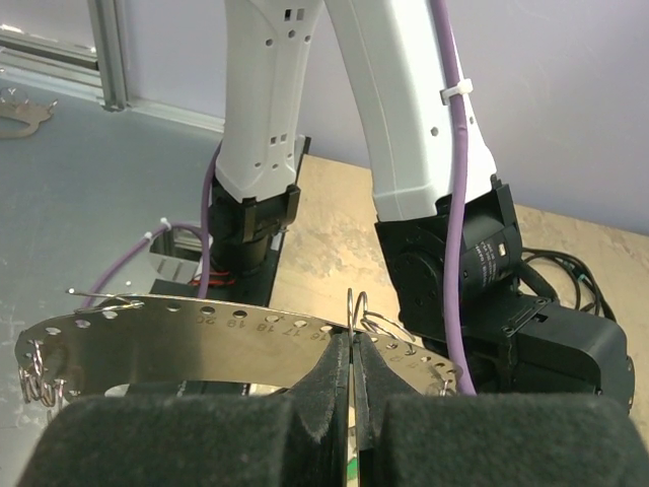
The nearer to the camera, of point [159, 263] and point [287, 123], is point [287, 123].
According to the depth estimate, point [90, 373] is 0.158 m from the camera.
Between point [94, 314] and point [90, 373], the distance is 0.027 m.
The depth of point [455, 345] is 0.228 m.
